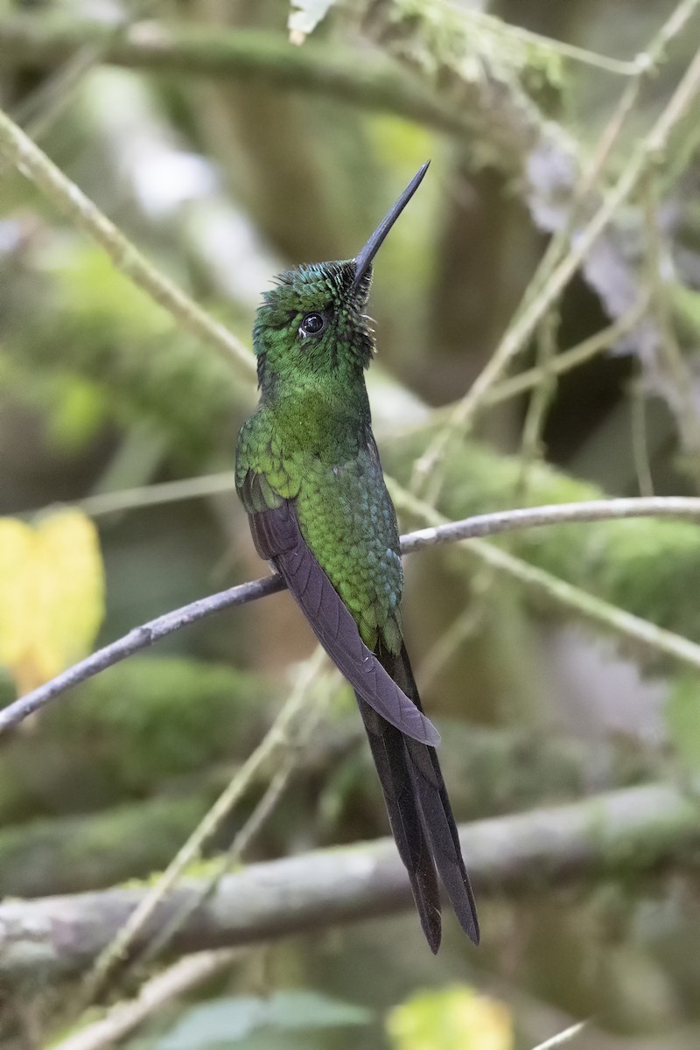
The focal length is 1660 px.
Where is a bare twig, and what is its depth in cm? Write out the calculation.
Location: (200, 834)
Edge pixels: (80, 997), (320, 651)
Size in pixels = √((320 - 80)² + (997 - 651)²) = 421 px
Physical size ≈ 8.8 cm
Depth = focal length · physical size / size in pixels = 1660 · 8.8 / 421 = 34.7 cm
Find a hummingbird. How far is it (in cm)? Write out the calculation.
Location: (350, 540)
Edge pixels: (293, 269), (431, 949)
Size in pixels = √((431 - 293)² + (949 - 269)²) = 694 px
Physical size ≈ 12.0 cm
Depth = focal length · physical size / size in pixels = 1660 · 12.0 / 694 = 28.7 cm
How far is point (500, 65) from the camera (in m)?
0.435
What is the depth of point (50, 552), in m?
0.347
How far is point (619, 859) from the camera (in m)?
0.447
